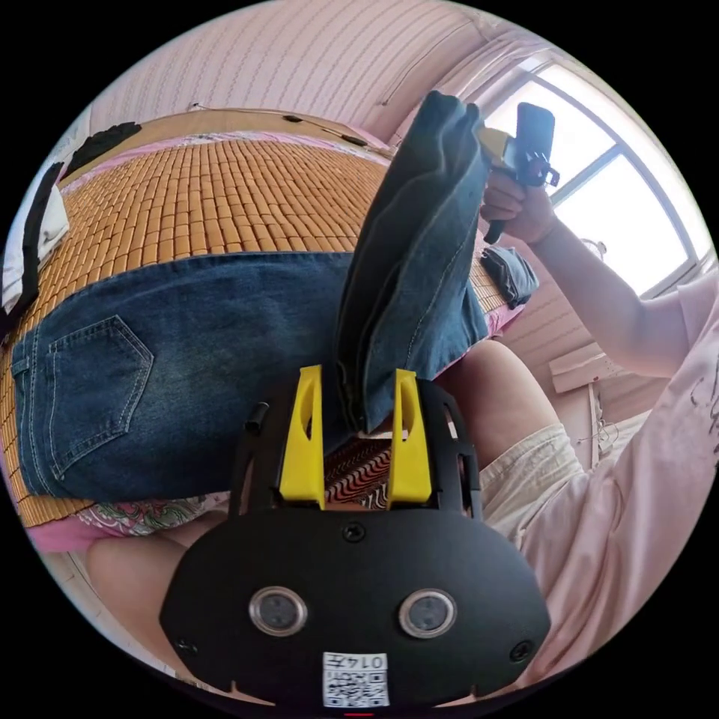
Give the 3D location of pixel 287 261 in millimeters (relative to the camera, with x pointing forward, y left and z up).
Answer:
(299, 118, 165)

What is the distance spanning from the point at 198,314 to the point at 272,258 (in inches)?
5.91

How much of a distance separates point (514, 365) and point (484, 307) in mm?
276

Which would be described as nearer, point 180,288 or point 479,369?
point 180,288

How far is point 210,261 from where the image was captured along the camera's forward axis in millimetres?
237

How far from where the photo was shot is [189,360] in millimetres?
177

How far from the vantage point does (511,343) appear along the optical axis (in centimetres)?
182.4

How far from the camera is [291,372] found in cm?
24.0

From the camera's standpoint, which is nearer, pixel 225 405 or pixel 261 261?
pixel 225 405

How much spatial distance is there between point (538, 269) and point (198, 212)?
2.330 metres

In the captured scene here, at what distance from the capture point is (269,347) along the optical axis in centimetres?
23.6

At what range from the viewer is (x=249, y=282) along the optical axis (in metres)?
0.253

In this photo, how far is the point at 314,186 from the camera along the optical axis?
0.475 meters

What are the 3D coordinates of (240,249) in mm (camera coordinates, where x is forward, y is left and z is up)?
(285, 202, 194)

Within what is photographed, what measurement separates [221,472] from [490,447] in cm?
41.0

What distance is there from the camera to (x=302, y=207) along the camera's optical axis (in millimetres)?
421

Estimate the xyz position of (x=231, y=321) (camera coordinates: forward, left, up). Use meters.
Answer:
(0.221, 0.155, 0.052)

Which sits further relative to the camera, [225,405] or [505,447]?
[505,447]

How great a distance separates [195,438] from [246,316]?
0.503ft

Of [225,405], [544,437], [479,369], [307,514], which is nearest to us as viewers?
[307,514]

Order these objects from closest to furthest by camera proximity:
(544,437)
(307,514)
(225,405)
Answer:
(307,514) < (225,405) < (544,437)

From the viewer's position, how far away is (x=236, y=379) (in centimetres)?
19.9

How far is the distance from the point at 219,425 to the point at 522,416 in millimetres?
480
